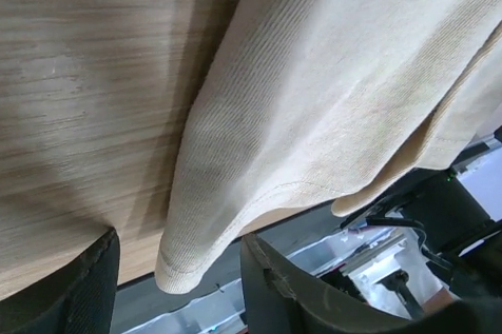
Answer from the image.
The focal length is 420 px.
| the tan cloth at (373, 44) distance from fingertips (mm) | 86 |
